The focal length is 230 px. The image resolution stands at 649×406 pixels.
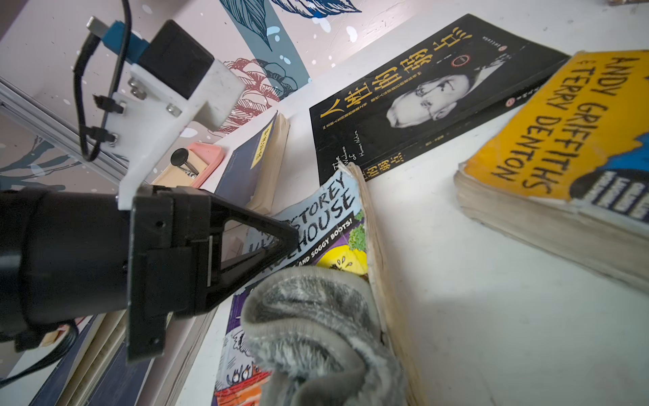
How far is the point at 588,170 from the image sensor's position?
8.2 centimetres

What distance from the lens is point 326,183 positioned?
182 mm

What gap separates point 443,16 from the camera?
237mm

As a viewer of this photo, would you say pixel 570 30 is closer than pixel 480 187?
No

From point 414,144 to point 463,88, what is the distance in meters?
0.06

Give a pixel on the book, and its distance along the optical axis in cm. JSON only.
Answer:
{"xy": [336, 207], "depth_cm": 15.1}

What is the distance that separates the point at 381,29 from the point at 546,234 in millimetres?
389

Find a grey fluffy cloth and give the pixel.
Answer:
(316, 333)

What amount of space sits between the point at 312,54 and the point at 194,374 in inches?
17.63

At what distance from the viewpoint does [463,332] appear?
0.09 meters

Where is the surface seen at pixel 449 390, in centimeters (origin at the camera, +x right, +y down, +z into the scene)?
(4.9, 6.3, 8.8)

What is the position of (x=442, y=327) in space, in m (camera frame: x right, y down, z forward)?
(0.051, 0.044, 0.095)

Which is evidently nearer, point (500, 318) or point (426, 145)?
point (500, 318)

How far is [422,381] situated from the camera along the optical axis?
0.301ft

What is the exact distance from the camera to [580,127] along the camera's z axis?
3.61 inches

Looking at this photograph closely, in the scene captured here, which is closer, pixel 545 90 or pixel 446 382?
pixel 446 382

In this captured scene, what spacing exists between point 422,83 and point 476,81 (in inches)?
1.69

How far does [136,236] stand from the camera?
95 millimetres

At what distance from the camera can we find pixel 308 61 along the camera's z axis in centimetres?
40.9
